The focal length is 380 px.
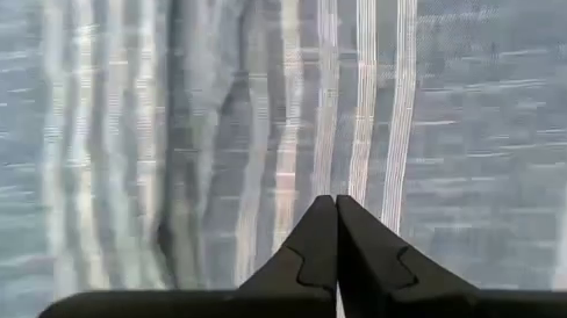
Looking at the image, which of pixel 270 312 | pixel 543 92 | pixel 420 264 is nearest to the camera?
pixel 270 312

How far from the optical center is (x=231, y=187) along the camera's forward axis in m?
0.178

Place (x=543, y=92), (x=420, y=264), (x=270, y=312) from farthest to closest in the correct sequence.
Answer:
(x=543, y=92) > (x=420, y=264) > (x=270, y=312)

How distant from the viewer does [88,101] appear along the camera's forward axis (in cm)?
18.0

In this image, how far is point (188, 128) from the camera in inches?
6.93

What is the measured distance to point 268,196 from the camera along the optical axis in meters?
0.177

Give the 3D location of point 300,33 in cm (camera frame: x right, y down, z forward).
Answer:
(0.8, -5.7, 17.0)

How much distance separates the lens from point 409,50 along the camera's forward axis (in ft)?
0.549

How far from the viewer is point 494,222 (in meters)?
0.170

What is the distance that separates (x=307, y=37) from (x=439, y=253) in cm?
11.6

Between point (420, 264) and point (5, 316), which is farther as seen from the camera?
point (5, 316)

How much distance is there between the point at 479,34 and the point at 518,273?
0.111 m

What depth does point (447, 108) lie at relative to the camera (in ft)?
0.552

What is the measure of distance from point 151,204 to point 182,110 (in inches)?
1.84

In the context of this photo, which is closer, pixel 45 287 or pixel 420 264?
pixel 420 264

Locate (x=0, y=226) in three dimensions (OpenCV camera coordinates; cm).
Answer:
(-13.8, 3.3, 18.8)

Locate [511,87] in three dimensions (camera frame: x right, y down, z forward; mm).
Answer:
(103, -32, 165)

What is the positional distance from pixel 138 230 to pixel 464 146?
0.156 metres

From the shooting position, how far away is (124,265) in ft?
0.601

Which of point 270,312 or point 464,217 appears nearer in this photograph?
point 270,312

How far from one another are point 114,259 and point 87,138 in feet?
0.194

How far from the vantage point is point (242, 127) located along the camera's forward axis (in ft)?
0.576

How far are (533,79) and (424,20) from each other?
56 mm
